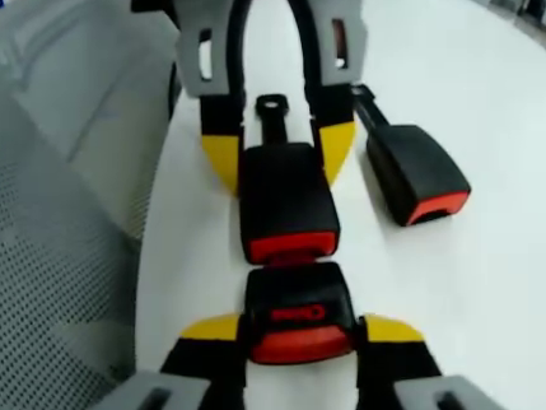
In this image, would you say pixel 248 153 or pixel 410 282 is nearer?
pixel 410 282

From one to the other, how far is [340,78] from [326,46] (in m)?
0.02

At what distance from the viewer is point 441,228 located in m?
0.15

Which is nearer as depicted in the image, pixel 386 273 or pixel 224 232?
pixel 386 273

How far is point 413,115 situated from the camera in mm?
219

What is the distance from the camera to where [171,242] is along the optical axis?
16.2cm

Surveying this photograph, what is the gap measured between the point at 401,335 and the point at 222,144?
0.13 m

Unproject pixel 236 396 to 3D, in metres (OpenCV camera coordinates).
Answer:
(-0.012, 0.057, 0.065)

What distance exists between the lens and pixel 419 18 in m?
0.41

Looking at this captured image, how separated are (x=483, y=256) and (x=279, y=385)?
153mm

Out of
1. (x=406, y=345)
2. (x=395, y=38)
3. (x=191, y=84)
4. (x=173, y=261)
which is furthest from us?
(x=395, y=38)

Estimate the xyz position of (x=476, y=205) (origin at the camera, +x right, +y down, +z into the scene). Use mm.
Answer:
(153, 1, 161)

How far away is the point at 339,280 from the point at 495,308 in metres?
0.12

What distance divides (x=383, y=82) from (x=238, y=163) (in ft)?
0.65

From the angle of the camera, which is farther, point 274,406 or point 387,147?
point 387,147

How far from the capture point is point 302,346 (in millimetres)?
105

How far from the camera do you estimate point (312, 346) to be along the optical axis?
0.10 meters

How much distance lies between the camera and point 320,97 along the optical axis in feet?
0.43

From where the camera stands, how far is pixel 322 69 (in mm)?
121

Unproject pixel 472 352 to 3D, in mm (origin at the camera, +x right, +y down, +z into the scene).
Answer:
(115, 89, 108)

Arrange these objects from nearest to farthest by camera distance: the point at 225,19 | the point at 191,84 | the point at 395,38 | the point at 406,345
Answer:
the point at 406,345
the point at 225,19
the point at 191,84
the point at 395,38

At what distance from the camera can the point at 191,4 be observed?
0.314ft

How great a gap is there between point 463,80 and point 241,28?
0.32 m
